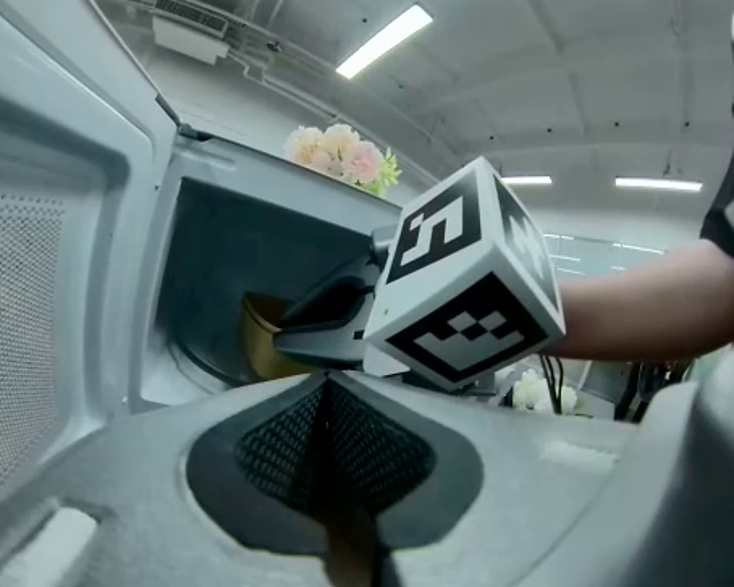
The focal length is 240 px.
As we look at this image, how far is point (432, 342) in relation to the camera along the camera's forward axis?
0.334 ft

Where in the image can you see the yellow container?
[257, 337]

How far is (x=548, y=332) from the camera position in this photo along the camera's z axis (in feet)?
0.307

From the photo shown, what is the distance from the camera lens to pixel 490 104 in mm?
2867

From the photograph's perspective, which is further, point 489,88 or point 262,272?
point 489,88

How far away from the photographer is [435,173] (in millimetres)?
4158

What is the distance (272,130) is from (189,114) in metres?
1.124

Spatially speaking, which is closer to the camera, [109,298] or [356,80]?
[109,298]

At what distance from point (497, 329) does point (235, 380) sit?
8.94 inches

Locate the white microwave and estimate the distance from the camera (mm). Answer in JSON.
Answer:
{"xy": [207, 173], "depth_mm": 131}

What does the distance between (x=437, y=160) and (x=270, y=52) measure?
3.296 metres

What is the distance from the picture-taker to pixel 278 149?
9.288ft

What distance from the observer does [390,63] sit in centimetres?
245.5

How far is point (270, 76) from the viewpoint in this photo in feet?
6.899

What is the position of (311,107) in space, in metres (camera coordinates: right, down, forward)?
(-0.697, -2.496, 2.647)

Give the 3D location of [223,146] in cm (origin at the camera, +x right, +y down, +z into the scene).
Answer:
(-9.7, -9.9, 13.0)

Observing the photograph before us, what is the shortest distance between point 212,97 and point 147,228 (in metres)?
3.610

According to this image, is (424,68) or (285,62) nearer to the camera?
(285,62)

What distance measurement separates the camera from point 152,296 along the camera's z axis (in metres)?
0.139
